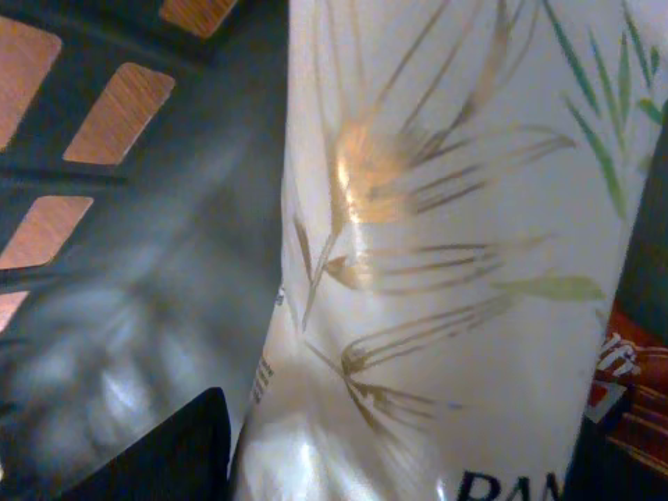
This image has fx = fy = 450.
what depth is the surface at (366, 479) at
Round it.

6 centimeters

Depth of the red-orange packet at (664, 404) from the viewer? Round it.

8 centimeters

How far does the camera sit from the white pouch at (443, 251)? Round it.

5 centimeters

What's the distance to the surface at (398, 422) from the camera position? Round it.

6 centimeters

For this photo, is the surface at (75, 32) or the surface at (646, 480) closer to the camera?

the surface at (646, 480)

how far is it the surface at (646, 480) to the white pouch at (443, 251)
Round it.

4 centimeters

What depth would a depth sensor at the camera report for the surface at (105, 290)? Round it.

14 centimeters

